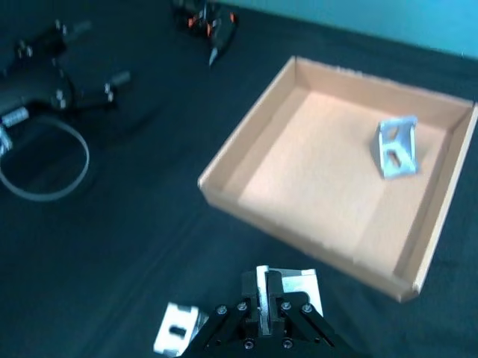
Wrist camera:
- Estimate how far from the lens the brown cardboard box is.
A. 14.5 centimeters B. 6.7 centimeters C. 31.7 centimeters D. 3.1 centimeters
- C.
